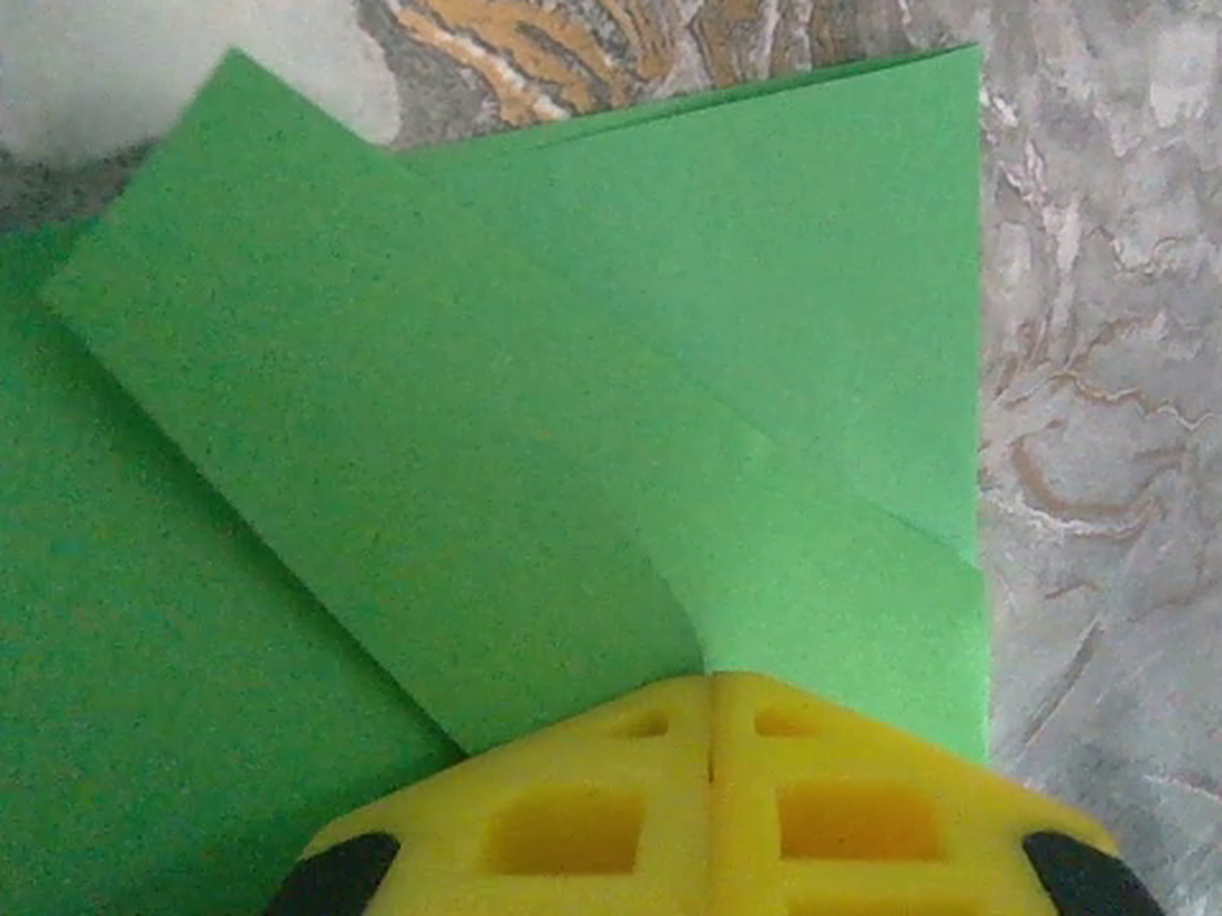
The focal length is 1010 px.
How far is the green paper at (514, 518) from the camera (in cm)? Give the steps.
Real size: about 2.9 cm
Endpoints: (400, 680), (642, 339)
Apparent size = sqrt((642 - 400)^2 + (680 - 339)^2) = 418 px
Depth = focal length * real size / apparent size = 1010 * 2.9 / 418 = 7.0 cm
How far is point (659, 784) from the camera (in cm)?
7.0
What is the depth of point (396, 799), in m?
0.068
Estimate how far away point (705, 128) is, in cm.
7.9
